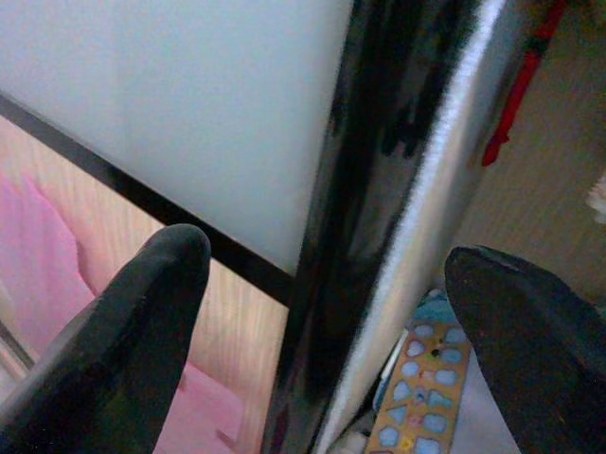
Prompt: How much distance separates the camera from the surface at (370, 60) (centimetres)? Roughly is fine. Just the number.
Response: 12

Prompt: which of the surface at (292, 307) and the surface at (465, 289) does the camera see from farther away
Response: surface at (292, 307)

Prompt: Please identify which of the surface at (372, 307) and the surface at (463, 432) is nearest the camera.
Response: surface at (372, 307)

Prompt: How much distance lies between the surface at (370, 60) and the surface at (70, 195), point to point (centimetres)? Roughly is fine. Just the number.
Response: 28

